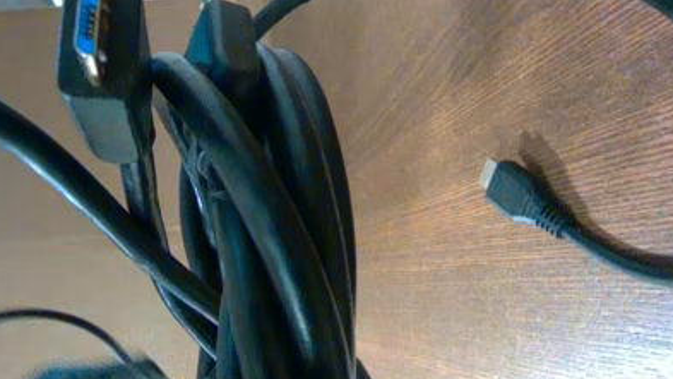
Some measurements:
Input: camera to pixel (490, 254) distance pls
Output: 30 cm
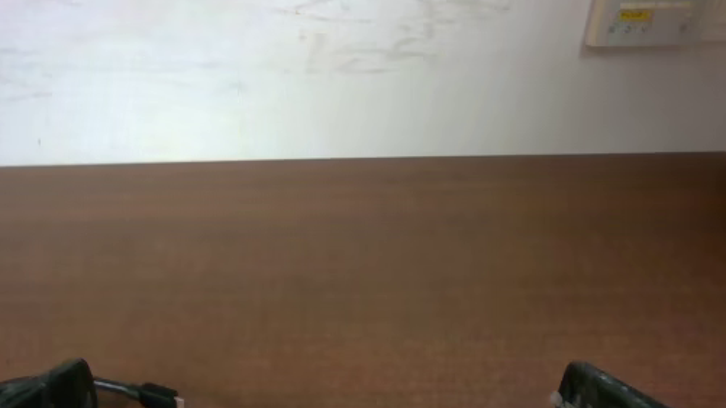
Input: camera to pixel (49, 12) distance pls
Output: 51 cm
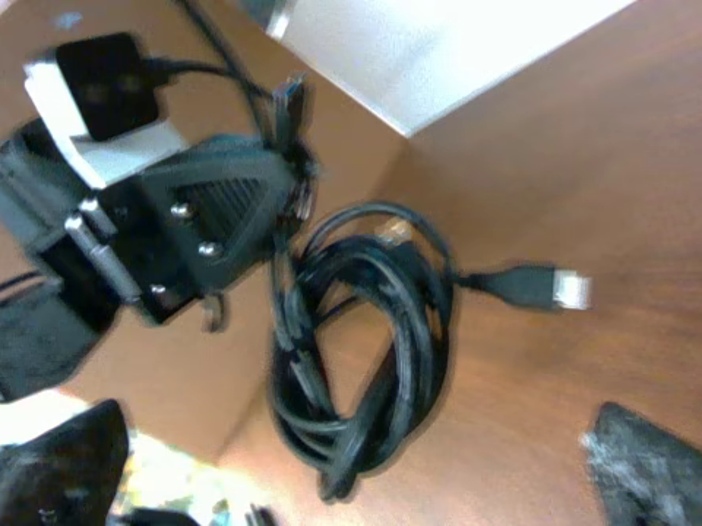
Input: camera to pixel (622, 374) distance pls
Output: 28 cm
